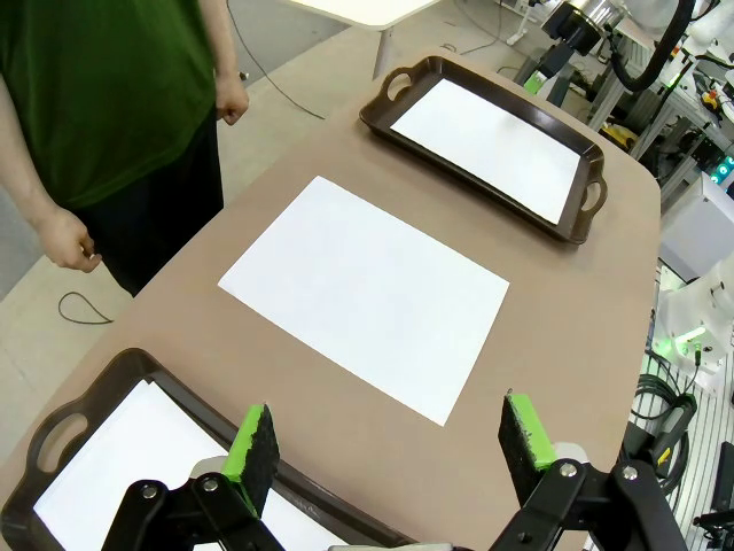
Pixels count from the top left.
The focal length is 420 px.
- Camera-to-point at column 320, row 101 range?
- 1.990 m.
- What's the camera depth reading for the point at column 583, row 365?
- 0.480 m.
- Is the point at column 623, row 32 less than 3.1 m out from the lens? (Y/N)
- Y.
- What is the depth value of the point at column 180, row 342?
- 0.414 m.
